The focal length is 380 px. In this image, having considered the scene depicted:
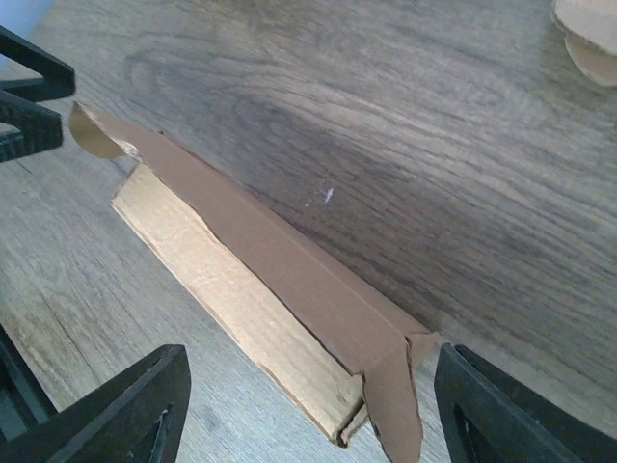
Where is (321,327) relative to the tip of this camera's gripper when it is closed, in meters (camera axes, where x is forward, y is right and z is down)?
(0.012, 0.003, -0.007)

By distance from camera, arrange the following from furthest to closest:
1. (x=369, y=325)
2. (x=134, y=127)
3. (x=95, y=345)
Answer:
(x=95, y=345), (x=134, y=127), (x=369, y=325)

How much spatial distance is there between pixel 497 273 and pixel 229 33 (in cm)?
31.9

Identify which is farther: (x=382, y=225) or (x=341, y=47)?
(x=341, y=47)

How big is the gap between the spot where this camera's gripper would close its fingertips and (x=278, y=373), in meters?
0.063

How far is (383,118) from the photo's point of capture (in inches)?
10.90

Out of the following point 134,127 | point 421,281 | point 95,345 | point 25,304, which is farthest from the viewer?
point 25,304

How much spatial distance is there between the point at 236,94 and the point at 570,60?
0.826 feet

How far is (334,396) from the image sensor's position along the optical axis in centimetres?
14.2

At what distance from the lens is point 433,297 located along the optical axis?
22.8cm

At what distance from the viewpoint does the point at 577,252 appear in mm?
209

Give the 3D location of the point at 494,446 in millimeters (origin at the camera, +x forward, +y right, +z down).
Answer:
(69, 35, 40)

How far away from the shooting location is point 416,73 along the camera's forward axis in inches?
10.95

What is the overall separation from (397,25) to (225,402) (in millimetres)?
311

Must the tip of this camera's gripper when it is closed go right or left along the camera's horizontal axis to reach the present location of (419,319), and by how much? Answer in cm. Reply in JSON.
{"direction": "right", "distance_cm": 6.7}

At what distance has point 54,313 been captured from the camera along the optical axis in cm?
33.1

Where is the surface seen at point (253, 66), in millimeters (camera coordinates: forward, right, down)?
(338, -48, -149)

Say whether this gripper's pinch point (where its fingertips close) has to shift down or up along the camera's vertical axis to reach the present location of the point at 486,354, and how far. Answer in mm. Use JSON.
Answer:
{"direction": "down", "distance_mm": 35}

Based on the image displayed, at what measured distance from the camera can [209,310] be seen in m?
0.173

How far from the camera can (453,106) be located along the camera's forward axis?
261 mm

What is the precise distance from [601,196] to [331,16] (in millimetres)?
248

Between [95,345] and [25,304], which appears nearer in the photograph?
[95,345]

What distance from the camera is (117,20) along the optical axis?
435 mm

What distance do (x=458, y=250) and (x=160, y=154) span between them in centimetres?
17.8

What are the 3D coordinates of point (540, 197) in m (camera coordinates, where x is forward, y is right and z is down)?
(0.224, 0.141, -0.021)

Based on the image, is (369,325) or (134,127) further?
(134,127)

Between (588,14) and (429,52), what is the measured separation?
0.314ft
